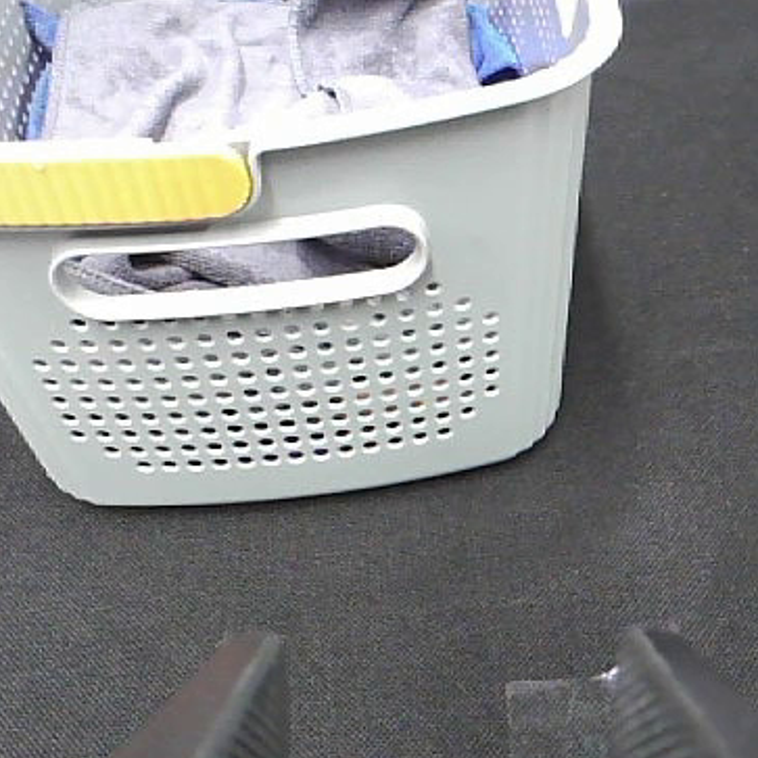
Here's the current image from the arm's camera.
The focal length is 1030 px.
Prompt: After going 130 millimetres forward, am I still short of the grey perforated laundry basket located at (305, 364)? Format: JSON
Response: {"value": true}

Prompt: Before grasping the grey perforated laundry basket located at (305, 364), does the gripper need to go left? Format: JSON
Response: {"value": true}

